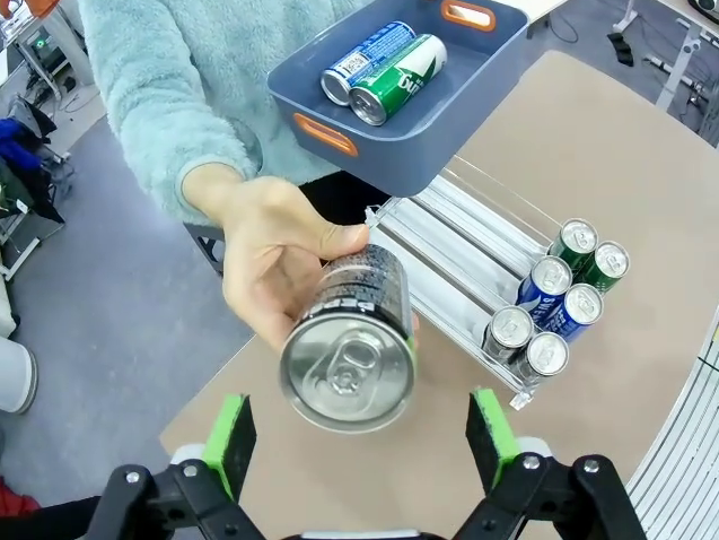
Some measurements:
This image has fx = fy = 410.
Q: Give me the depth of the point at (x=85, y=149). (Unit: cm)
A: 232.6 centimeters
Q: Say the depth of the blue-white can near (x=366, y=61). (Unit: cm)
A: 42.2 centimeters
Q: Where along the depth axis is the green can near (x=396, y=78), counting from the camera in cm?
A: 40.3 centimeters
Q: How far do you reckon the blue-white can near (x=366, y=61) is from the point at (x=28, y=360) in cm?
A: 217.6 centimeters
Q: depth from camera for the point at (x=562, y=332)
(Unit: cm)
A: 47.3 centimeters
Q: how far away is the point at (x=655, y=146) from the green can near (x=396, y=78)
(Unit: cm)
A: 64.0 centimeters
